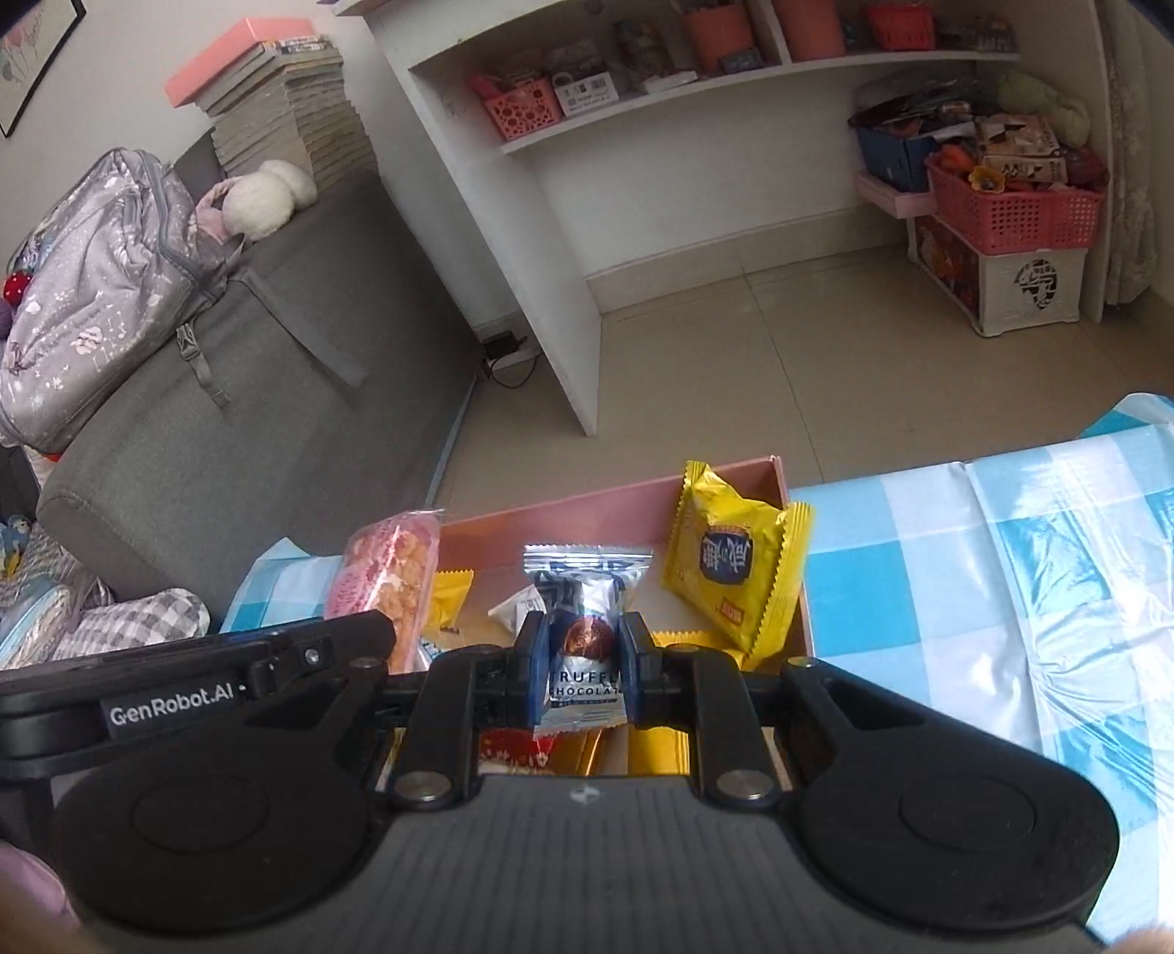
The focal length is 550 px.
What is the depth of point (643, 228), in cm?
102.1
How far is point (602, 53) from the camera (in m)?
0.687
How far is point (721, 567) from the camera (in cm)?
21.1
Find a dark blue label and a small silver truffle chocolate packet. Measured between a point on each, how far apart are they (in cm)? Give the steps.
Dark blue label: at (731, 564), depth ~ 20.6 cm
Small silver truffle chocolate packet: at (584, 632), depth ~ 13.5 cm
Gap in the image plane ~ 5.8 cm
Depth gap = 20.6 - 13.5 = 7.1 cm
Total distance = sqrt(gap in the image plane**2 + depth gap**2) = sqrt(5.8**2 + 7.1**2) = 9.2 cm
